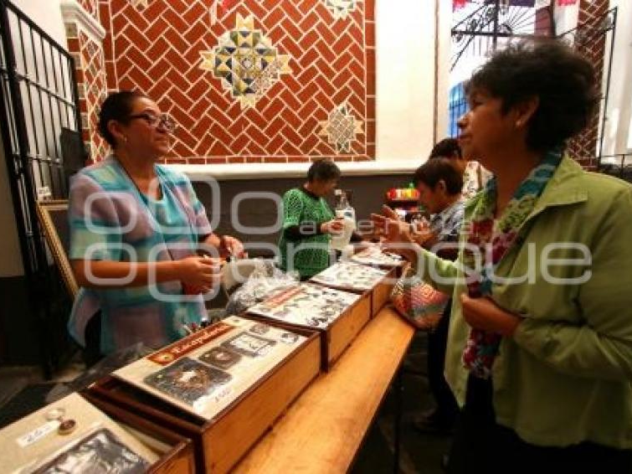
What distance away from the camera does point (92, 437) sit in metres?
0.76

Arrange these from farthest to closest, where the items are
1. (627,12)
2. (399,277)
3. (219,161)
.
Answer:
1. (627,12)
2. (219,161)
3. (399,277)

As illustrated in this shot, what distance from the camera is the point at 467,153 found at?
47.0 inches

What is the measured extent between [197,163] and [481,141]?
395 cm

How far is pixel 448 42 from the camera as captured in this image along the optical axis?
4.76m

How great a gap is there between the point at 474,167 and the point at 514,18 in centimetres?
578

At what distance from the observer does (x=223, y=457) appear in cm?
87

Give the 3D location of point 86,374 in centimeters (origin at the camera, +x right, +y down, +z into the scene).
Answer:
(-72, 43, 120)

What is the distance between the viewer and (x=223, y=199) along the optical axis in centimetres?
456

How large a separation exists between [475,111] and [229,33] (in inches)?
158

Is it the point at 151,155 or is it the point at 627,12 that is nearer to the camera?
the point at 151,155

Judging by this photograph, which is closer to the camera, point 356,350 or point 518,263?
point 518,263

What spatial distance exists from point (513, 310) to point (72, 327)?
153 centimetres

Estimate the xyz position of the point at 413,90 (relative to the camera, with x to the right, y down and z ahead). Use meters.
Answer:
(1.23, -1.84, 4.78)

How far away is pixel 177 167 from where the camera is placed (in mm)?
4426

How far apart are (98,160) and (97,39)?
50.8 inches

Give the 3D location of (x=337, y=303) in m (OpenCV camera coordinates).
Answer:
(0.09, 0.28, 1.59)

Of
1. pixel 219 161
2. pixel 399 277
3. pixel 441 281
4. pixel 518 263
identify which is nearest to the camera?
pixel 518 263

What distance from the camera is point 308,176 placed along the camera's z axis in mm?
3095

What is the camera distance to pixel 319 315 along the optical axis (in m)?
1.45

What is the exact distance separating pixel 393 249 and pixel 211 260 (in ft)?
2.24

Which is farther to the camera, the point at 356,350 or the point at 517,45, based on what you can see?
the point at 356,350

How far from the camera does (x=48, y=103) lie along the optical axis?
3089 millimetres
